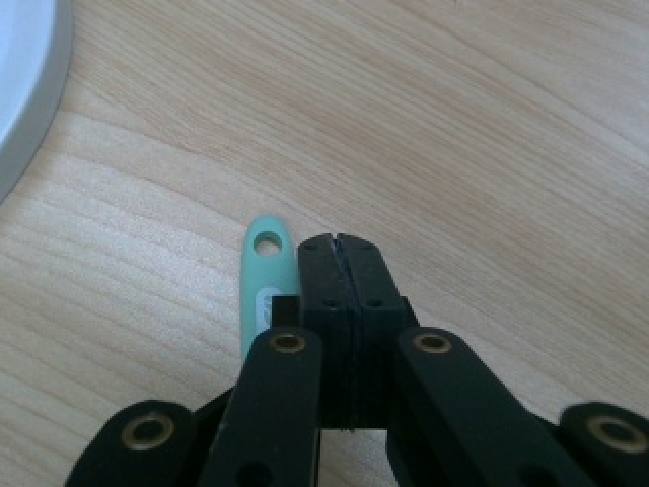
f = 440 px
point 398,161 depth from viewpoint = 5.4 in
measured depth of the pale green tool handle at 264,274 = 4.5 in
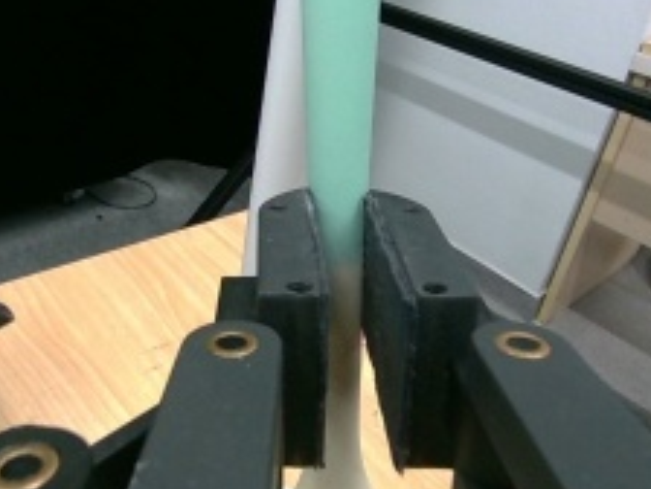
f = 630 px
the teal handle at 341,42 depth from viewpoint = 3.3 in
measured depth of point 210,295 = 24.1 in
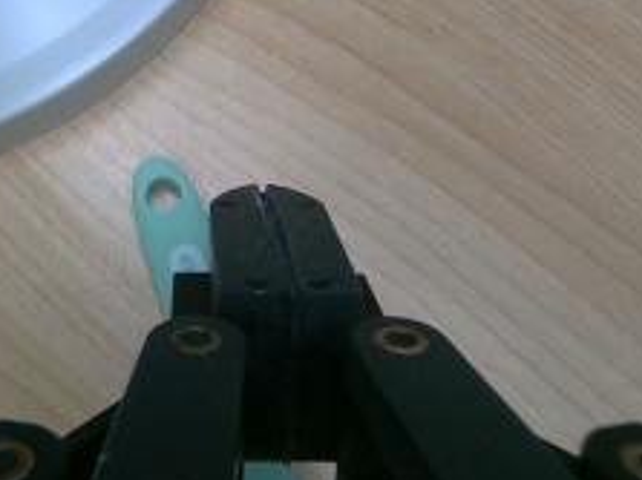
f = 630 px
the thin mint-green handle at 165,222 depth from viewpoint = 5.1 in
measured depth of point 12,156 = 5.1 in
